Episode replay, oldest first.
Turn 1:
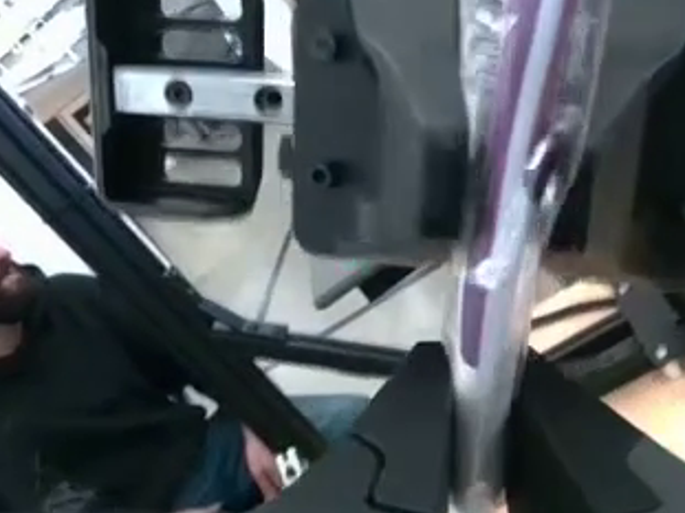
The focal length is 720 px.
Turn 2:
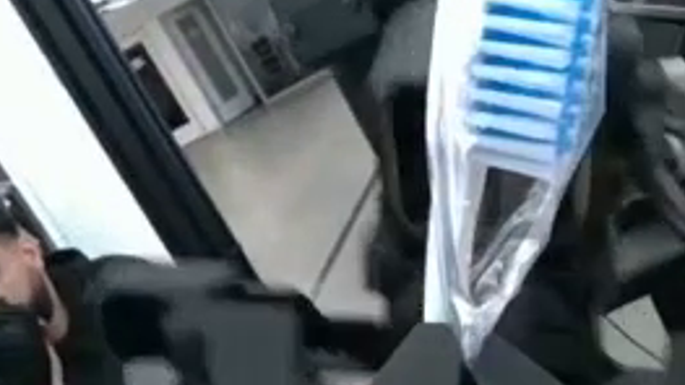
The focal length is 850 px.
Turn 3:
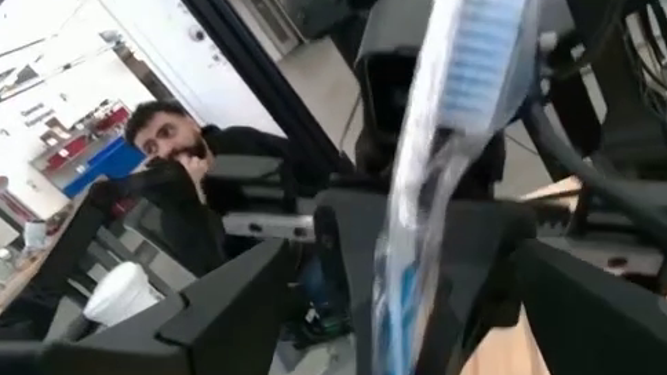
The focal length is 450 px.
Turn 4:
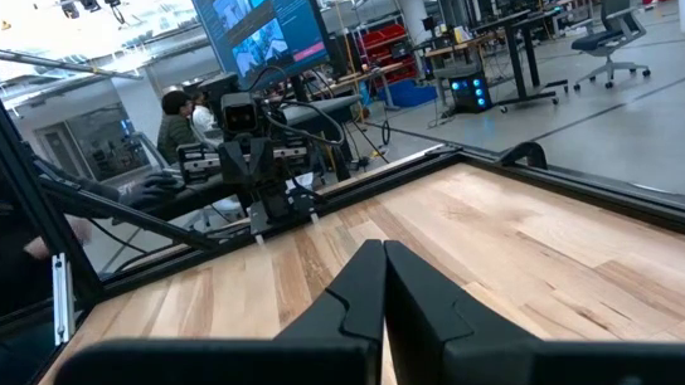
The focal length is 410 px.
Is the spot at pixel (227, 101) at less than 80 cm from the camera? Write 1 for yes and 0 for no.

1

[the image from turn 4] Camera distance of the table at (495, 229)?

around 52.0 cm

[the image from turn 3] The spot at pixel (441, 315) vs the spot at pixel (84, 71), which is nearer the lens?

the spot at pixel (441, 315)

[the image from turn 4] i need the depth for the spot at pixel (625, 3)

around 414.6 cm

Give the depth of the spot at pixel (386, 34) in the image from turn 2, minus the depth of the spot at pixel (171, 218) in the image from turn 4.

-84.5 cm

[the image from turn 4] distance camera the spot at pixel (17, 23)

around 431.4 cm

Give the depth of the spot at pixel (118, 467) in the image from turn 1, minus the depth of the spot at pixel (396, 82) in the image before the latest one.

111.4 cm

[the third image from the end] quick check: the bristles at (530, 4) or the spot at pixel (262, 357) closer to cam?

the bristles at (530, 4)

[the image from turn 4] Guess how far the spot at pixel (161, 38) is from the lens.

around 473.3 cm

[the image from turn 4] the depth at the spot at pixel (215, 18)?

around 140.8 cm

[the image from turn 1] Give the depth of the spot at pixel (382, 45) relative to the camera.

around 11.4 cm

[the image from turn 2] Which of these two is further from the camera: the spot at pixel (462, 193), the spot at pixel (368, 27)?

the spot at pixel (368, 27)

